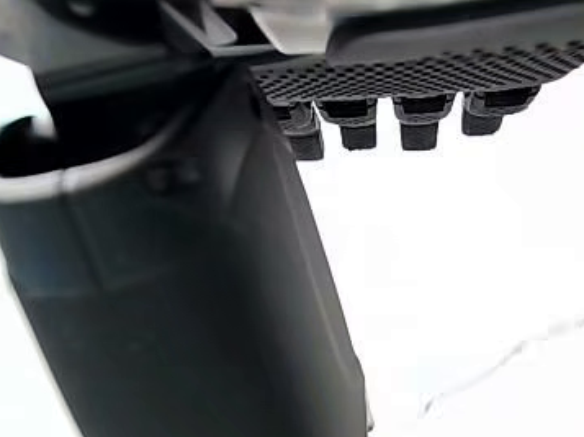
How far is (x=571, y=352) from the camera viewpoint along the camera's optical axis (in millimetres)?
594

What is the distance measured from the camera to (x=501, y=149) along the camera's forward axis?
676mm

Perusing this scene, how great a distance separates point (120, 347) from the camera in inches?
2.19

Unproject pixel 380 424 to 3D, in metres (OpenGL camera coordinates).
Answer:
(0.126, -0.296, -0.683)

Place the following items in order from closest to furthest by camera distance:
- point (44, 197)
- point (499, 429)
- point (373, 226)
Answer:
point (44, 197) < point (499, 429) < point (373, 226)

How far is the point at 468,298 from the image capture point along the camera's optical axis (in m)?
0.660

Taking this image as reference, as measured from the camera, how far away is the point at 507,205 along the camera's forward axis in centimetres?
65.9

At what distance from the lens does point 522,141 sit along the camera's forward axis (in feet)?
2.185

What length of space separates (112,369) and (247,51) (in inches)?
1.52

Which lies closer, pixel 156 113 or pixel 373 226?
pixel 156 113

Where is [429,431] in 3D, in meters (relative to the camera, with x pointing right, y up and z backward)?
(0.190, -0.297, -0.653)

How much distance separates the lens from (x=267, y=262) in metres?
0.058

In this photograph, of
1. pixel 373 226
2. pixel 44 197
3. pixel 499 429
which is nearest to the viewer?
pixel 44 197

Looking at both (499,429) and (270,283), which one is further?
(499,429)

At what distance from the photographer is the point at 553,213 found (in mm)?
632

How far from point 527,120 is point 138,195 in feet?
2.375

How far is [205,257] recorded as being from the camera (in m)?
0.054

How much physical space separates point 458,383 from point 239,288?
674 mm

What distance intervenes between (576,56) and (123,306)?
0.218 feet

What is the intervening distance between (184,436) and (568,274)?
673mm

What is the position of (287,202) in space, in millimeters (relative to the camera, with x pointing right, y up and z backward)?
(0, 2, -64)

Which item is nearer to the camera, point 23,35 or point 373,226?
point 23,35

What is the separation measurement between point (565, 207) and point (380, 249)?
26.8 cm
